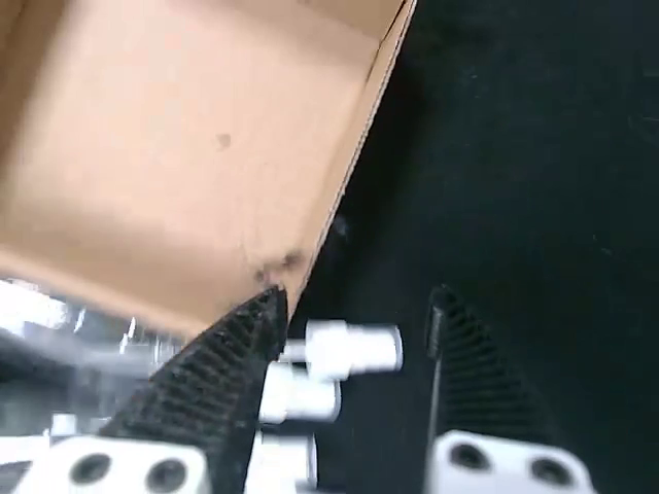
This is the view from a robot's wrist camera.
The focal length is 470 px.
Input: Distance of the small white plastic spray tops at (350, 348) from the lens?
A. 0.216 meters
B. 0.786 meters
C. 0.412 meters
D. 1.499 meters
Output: A
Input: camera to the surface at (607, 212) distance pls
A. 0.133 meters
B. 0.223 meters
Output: B
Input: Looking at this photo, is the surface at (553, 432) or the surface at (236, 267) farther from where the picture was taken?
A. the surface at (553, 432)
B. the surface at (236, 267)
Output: B
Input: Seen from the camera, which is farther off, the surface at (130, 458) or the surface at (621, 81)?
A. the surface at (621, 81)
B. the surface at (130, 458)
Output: A
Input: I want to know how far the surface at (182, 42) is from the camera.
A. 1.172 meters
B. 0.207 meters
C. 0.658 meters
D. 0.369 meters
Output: B
